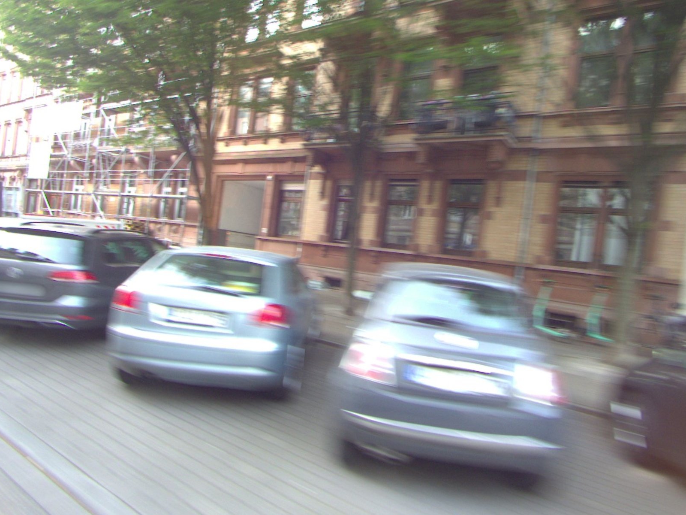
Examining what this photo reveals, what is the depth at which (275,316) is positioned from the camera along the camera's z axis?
3758mm

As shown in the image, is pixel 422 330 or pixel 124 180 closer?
pixel 422 330

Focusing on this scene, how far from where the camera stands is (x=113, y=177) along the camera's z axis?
888 inches

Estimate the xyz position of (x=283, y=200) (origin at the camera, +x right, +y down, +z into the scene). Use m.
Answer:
(-2.24, -2.08, 16.15)

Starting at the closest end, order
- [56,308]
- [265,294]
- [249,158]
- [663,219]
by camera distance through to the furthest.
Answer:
[265,294], [56,308], [663,219], [249,158]

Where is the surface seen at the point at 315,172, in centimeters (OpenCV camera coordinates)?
(-93, -280, 1475)

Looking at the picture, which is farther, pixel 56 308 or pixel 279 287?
pixel 56 308

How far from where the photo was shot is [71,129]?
23294mm

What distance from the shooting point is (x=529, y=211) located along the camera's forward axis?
35.2 feet

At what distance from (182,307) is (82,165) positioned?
24.1 m

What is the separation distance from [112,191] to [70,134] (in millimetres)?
5736

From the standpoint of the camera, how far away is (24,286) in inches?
197

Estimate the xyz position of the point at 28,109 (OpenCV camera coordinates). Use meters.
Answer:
(-20.15, -9.12, 28.36)

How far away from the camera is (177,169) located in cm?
1930

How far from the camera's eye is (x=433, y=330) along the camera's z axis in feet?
9.49

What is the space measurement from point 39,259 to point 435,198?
9.54 metres

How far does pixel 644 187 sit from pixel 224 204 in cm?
1546

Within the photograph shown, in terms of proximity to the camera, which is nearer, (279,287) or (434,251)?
(279,287)

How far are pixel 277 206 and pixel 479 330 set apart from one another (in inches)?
543

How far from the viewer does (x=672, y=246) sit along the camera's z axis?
9.05 m

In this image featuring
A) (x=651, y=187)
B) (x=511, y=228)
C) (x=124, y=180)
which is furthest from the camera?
(x=124, y=180)

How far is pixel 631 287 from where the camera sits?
653cm

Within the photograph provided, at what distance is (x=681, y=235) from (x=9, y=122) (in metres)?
38.8
